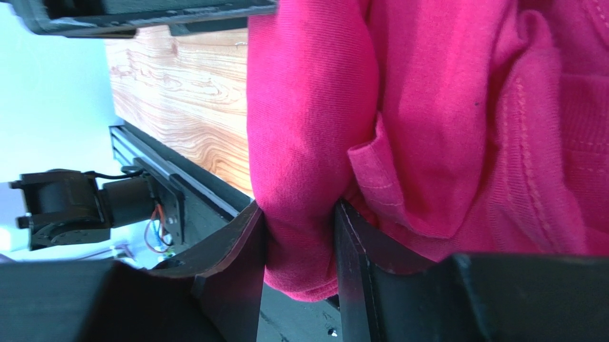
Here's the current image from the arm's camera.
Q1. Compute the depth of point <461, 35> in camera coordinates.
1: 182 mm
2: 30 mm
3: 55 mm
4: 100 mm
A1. 4

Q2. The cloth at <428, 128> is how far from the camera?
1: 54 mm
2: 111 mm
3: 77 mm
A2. 2

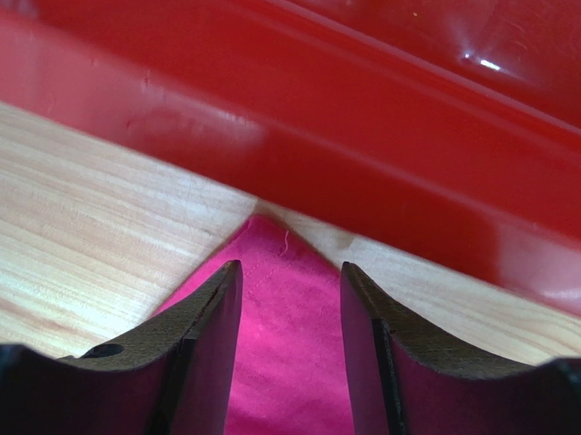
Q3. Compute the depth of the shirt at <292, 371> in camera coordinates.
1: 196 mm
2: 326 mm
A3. 1

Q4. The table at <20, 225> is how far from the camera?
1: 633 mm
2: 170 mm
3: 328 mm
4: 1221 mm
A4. 2

